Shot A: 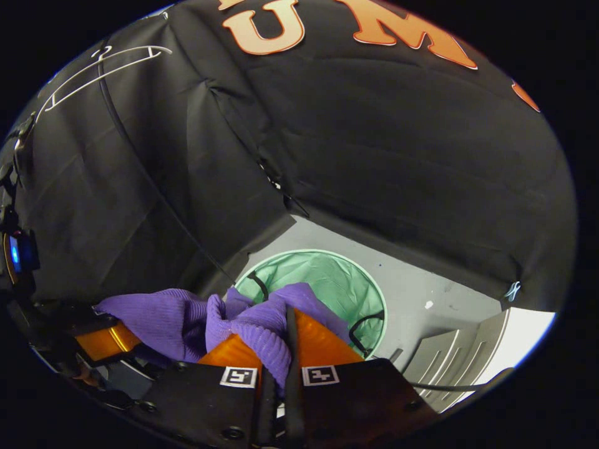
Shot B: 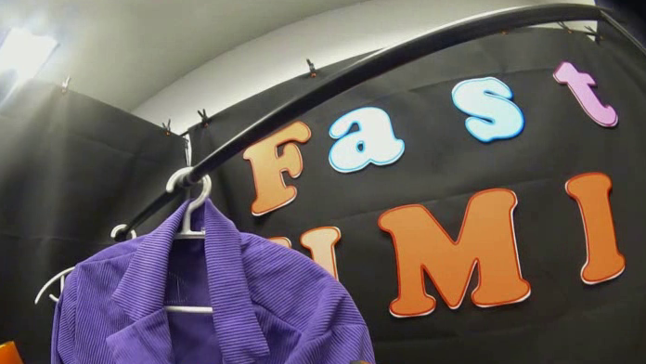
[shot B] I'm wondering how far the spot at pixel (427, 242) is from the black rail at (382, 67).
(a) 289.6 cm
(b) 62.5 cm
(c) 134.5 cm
b
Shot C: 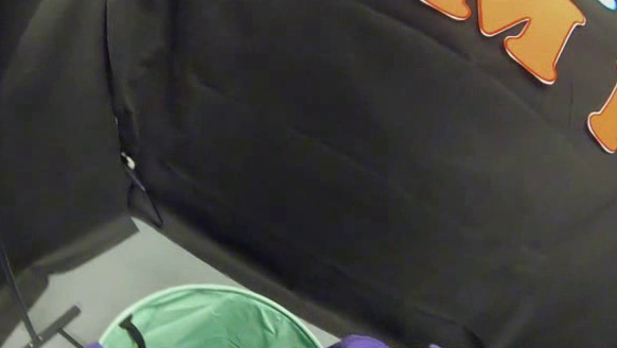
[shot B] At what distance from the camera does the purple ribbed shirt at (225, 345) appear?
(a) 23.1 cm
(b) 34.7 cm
a
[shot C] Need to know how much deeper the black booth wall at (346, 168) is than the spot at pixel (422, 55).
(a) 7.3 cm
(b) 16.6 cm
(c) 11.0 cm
c
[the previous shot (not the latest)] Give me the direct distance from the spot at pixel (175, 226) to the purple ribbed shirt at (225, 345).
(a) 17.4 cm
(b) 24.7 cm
a
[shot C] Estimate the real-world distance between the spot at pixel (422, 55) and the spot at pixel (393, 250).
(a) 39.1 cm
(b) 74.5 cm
a
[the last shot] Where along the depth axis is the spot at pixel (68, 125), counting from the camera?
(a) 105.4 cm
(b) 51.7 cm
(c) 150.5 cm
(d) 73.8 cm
b
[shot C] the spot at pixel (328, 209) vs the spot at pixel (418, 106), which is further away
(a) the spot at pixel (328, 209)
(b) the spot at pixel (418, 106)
a
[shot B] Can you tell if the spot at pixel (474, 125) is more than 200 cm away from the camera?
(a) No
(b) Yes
a
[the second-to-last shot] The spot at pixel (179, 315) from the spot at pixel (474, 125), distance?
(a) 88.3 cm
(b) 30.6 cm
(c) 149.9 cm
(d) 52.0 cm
a
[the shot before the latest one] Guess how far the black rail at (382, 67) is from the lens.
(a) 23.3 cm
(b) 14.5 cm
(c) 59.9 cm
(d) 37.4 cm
a
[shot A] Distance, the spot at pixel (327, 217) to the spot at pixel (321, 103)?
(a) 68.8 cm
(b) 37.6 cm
a
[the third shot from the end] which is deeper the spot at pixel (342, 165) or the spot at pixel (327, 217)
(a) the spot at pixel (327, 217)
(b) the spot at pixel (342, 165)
a
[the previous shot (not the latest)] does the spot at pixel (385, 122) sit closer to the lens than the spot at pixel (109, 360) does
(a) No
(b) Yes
a
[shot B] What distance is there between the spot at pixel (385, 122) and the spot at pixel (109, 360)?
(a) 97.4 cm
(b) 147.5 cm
a
